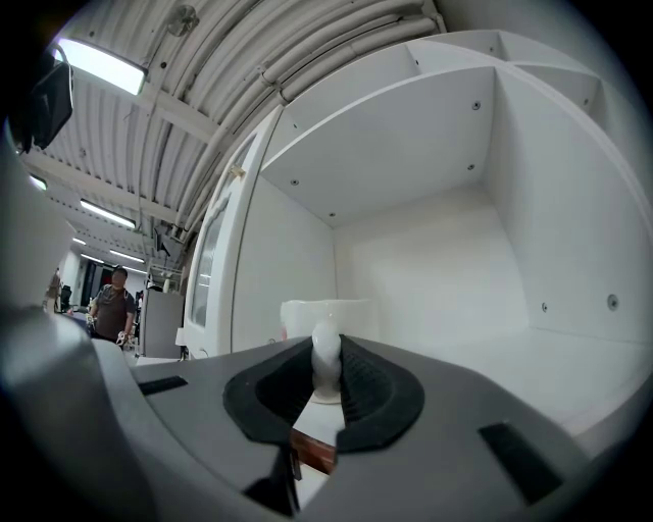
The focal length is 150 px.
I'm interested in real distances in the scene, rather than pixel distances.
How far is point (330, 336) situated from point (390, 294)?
0.230 metres

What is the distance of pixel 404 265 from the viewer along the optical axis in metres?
0.293

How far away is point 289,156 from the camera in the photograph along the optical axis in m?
0.216

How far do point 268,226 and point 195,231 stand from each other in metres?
3.216

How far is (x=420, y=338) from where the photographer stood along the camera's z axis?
0.796 ft

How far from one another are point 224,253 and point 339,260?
262mm

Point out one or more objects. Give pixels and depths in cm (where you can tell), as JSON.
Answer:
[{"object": "shelf", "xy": [531, 358]}, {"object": "white cup", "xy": [327, 315], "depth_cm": 12.3}]

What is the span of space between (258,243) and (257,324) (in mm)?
115

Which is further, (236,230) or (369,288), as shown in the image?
(369,288)

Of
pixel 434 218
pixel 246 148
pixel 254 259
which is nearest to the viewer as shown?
pixel 254 259

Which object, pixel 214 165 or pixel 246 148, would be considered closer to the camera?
pixel 246 148

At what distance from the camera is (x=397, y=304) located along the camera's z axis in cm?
28.3

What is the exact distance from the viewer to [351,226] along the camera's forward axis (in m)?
0.384

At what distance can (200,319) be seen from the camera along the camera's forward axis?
232 millimetres

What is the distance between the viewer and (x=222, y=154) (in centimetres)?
118.6

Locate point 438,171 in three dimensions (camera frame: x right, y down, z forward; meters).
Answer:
(0.208, -0.166, 0.230)

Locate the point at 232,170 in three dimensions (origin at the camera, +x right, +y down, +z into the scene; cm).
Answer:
(-16.9, -15.8, 22.5)

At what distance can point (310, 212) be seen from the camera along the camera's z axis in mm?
346
